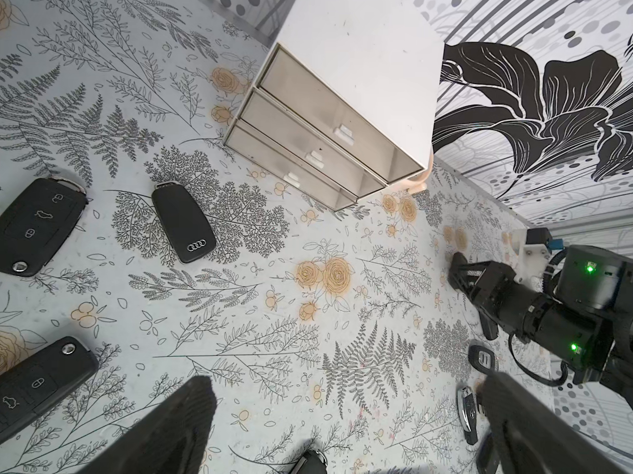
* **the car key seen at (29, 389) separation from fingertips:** 22.1 cm
